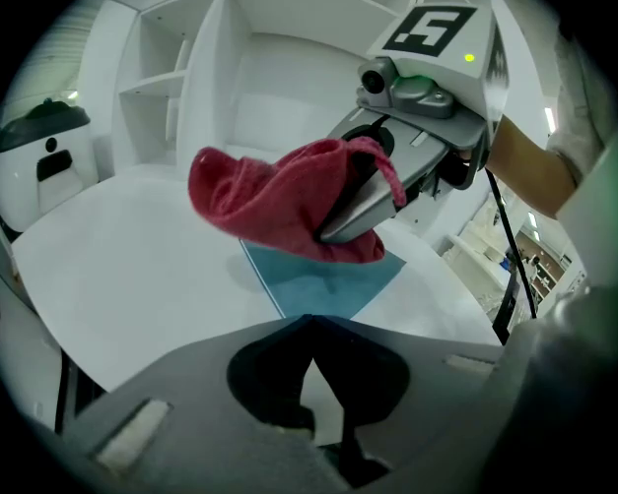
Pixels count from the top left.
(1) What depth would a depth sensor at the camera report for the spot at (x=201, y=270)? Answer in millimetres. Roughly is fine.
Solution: 127 millimetres
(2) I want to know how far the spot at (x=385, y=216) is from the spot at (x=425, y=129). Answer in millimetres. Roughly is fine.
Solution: 75 millimetres
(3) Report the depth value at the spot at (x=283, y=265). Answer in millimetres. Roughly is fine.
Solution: 157 millimetres
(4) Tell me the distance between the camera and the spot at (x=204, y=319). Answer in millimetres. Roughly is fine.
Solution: 94 millimetres
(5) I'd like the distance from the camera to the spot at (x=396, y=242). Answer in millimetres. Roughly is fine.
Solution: 314 millimetres
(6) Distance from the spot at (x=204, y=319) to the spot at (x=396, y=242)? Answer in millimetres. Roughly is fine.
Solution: 364 millimetres
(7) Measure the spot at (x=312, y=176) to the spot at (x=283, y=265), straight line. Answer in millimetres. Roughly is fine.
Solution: 101 millimetres
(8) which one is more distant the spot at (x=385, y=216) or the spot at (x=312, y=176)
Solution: the spot at (x=385, y=216)
